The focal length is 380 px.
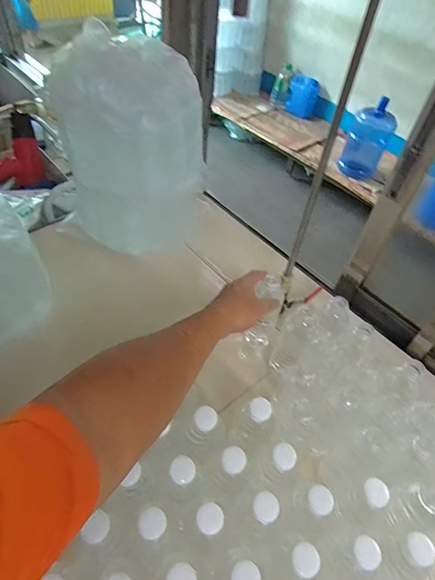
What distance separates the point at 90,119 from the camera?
593mm

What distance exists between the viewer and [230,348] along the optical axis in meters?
0.73

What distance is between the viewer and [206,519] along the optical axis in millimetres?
379

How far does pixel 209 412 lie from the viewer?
0.45m

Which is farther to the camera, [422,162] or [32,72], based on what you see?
[32,72]

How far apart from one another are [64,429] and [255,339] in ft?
1.66

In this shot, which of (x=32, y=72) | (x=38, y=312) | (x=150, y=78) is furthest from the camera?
(x=32, y=72)

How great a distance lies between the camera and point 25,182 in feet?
3.89

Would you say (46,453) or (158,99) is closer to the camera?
(46,453)

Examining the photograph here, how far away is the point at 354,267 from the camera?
81.7 centimetres

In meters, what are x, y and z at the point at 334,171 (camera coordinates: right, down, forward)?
(0.795, -0.804, 2.567)

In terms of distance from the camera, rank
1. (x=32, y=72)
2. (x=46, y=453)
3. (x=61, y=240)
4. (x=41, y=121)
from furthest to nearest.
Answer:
(x=32, y=72) > (x=41, y=121) > (x=61, y=240) > (x=46, y=453)

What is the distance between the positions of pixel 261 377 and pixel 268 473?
23.6 cm

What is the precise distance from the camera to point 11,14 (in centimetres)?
174.6

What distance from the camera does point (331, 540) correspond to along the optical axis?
440 millimetres

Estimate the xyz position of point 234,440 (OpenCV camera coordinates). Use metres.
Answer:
(0.023, 0.197, 0.496)

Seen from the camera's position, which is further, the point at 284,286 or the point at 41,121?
the point at 41,121

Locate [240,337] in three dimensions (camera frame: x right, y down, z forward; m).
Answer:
(0.045, 0.092, 0.734)

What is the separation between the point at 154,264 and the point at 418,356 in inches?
23.88

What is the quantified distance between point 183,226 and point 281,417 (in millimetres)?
512

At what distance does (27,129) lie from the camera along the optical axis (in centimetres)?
117.2

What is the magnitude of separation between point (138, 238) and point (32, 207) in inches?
11.62

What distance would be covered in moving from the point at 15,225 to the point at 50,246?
23.6 centimetres
